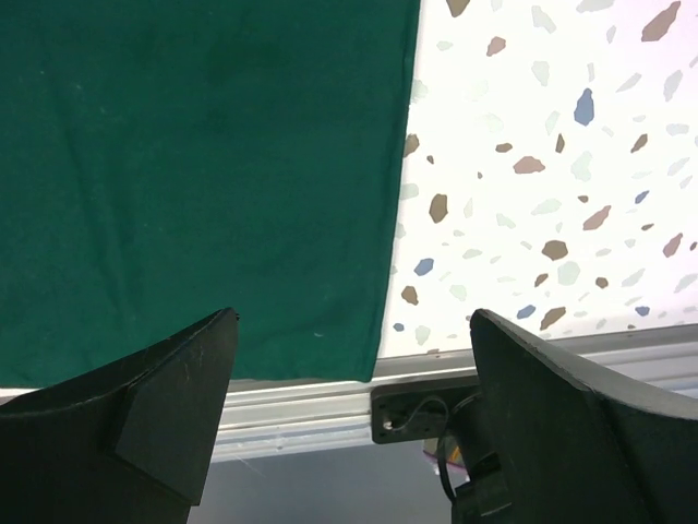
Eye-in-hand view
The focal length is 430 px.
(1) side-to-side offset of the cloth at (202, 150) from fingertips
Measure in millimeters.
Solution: Left: 85 millimeters.
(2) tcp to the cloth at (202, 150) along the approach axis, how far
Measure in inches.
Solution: ~4.8 inches.
